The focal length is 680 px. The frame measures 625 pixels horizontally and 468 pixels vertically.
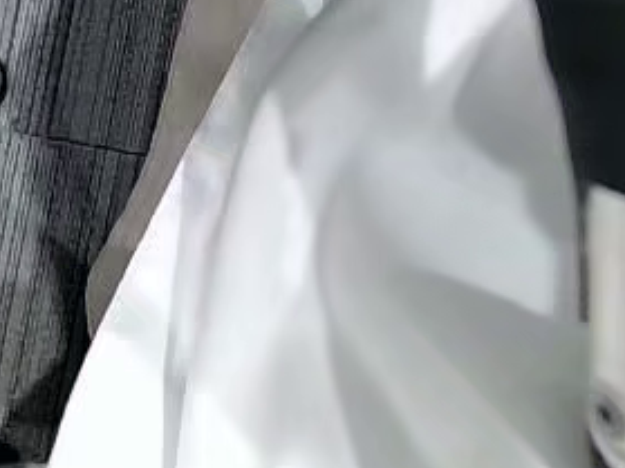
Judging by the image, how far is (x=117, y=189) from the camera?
0.623m

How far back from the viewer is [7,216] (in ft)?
1.989

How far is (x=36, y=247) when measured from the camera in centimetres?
62.2

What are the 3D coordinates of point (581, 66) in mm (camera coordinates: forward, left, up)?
(61, -24, 15)

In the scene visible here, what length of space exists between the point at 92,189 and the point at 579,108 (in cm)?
59.8

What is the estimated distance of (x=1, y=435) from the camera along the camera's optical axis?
2.118ft

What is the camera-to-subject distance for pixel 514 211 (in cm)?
13.4

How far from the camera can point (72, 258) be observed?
63.1cm

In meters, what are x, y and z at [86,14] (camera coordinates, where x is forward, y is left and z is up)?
(0.579, 0.202, 0.195)

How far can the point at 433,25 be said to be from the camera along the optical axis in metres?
0.146

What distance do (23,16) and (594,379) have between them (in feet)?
1.936

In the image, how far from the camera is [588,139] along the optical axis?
0.214 ft

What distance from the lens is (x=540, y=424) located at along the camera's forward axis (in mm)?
113

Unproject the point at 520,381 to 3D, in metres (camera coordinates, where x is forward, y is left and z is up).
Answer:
(0.118, -0.035, -0.024)

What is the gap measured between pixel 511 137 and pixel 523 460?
62 millimetres
